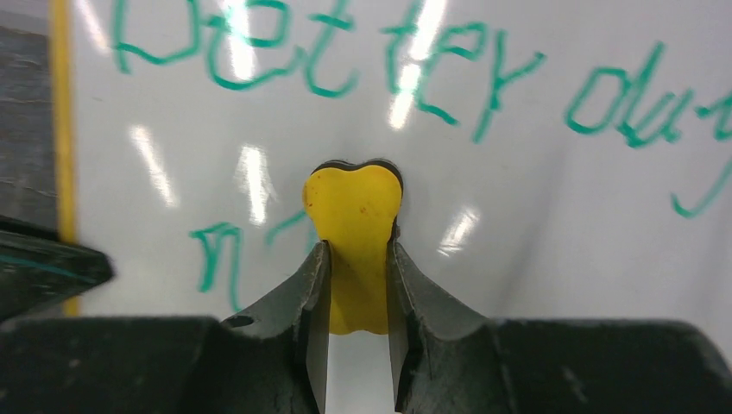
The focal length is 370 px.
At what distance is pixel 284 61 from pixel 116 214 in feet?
0.321

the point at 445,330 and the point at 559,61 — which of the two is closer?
the point at 445,330

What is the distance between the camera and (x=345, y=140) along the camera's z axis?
0.502 feet

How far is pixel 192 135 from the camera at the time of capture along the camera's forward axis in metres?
0.151

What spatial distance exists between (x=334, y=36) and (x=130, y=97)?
8.4 cm

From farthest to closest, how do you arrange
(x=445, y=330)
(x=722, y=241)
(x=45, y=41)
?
(x=45, y=41) → (x=722, y=241) → (x=445, y=330)

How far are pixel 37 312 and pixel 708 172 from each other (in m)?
0.287

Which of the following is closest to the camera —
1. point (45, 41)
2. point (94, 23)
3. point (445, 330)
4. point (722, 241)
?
point (445, 330)

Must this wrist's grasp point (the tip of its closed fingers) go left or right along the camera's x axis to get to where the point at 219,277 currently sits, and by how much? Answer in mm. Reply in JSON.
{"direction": "left", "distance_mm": 64}

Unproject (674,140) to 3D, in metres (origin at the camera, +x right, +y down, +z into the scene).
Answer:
(0.129, -0.028, 0.153)

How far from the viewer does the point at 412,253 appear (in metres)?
0.166

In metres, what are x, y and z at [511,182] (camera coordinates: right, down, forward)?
(0.062, -0.011, 0.157)

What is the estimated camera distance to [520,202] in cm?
15.9

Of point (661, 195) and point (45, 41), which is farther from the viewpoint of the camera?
point (45, 41)

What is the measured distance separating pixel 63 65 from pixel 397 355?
6.40 inches

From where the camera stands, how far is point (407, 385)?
0.260 feet

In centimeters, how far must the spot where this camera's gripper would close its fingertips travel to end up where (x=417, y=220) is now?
3.0

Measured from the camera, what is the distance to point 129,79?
144mm

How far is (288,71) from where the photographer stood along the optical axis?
0.145 m

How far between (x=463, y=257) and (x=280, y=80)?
107 millimetres

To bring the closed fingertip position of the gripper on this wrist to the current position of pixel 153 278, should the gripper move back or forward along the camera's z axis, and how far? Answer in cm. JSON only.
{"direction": "forward", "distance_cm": 2.0}

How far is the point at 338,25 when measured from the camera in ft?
0.468

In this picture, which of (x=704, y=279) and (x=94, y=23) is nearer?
(x=94, y=23)

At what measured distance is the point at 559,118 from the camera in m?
0.153

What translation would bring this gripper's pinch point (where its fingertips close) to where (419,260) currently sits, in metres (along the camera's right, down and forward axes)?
(0.026, 0.007, 0.018)

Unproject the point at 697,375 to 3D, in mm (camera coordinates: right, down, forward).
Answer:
(29, 14, 32)

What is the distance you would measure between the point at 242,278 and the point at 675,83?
0.654 feet
